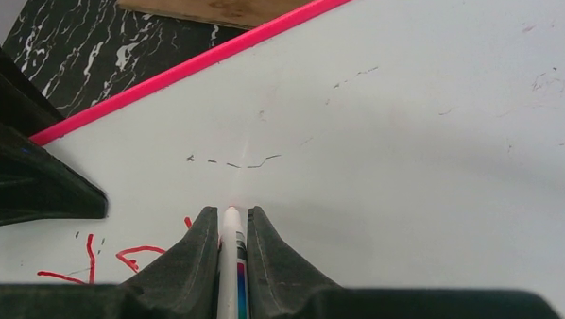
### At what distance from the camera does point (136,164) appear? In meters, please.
0.188m

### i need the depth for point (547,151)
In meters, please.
0.196m

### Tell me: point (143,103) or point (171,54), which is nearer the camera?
Point (143,103)

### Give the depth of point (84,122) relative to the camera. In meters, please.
0.180m

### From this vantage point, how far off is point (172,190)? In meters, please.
0.193m

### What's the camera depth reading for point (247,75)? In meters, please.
0.176m

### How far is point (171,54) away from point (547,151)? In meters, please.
0.408m

